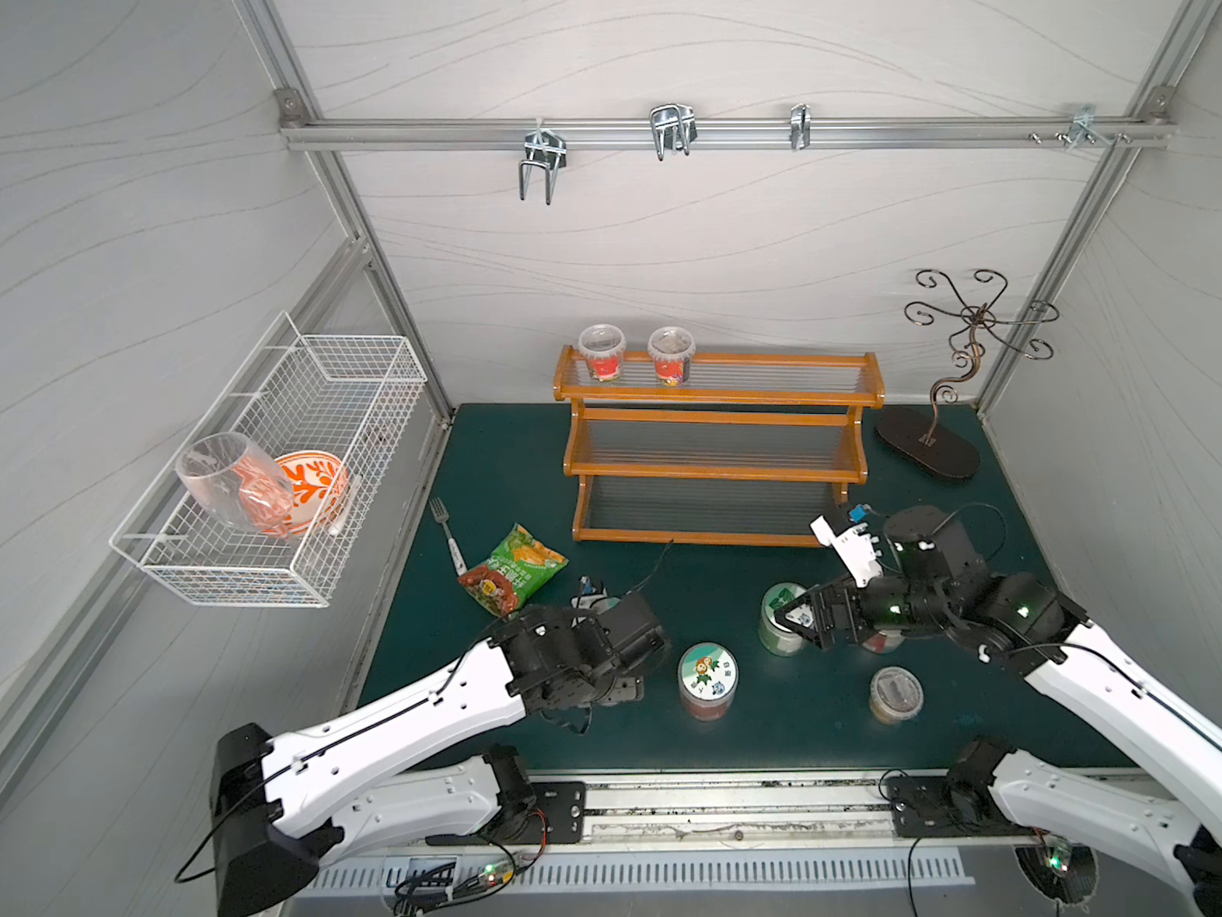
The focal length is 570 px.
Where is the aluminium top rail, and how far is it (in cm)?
(294, 133), 79.9 cm
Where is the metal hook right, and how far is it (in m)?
(1085, 118), 0.788 m
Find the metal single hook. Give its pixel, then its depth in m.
(800, 131), 0.804 m
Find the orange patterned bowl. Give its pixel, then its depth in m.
(319, 481), 0.690 m
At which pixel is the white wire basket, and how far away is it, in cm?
(269, 498), 56.4 cm
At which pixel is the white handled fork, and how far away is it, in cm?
(441, 512), 106.4 cm
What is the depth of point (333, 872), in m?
0.712
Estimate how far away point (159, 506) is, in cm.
58.5
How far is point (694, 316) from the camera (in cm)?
117.2
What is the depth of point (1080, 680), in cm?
46.0
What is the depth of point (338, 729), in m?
0.432
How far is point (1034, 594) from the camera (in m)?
0.504
